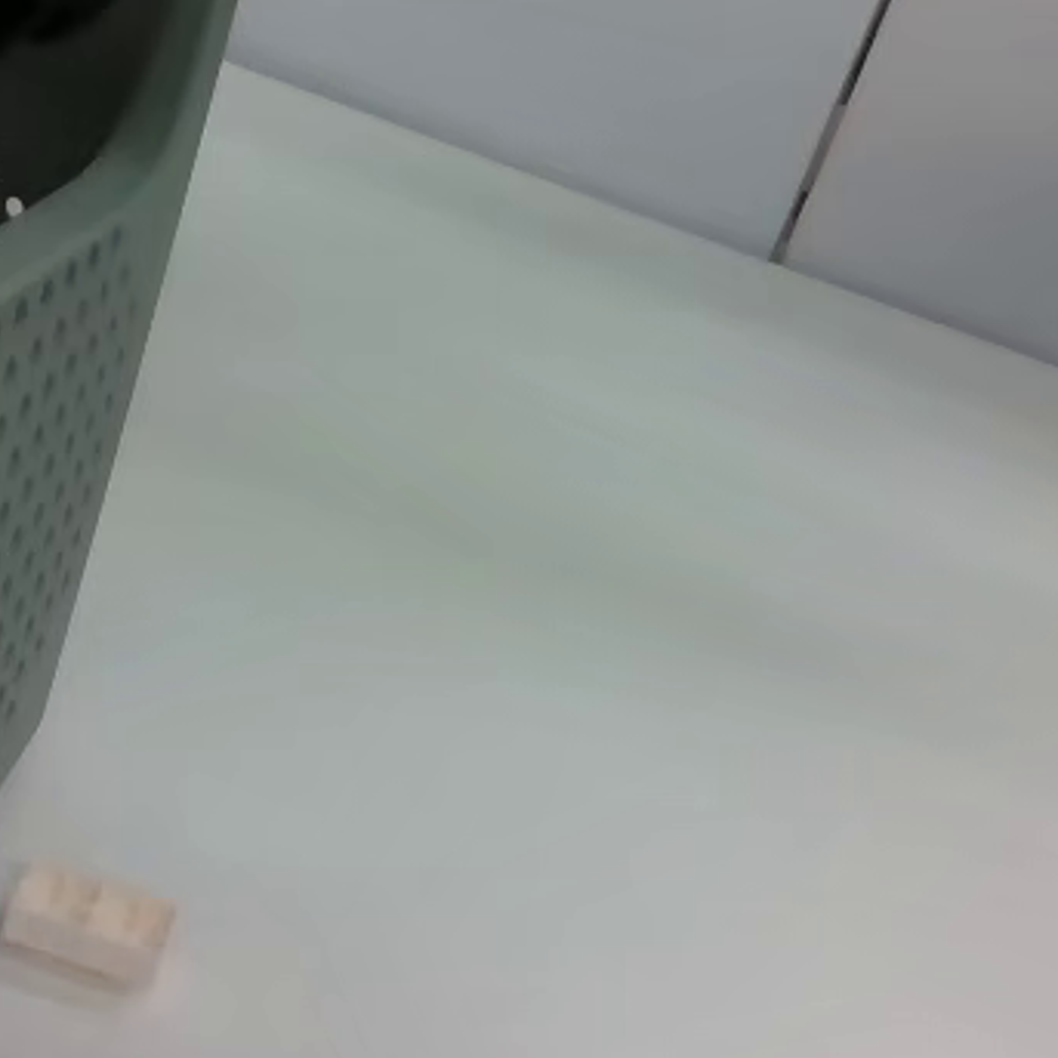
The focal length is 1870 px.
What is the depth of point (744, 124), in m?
0.82
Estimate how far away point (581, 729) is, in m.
0.48
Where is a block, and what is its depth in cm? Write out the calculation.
Position in the image: (97, 926)
Endpoints: (15, 897), (162, 950)
Size in pixels = sqrt((162 - 15)^2 + (950 - 897)^2) = 156 px
Actual size ≈ 3.0 cm
Distance = focal length * actual size / size in pixels = 1870 * 3.0 / 156 = 36.0 cm
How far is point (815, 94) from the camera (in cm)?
80.8
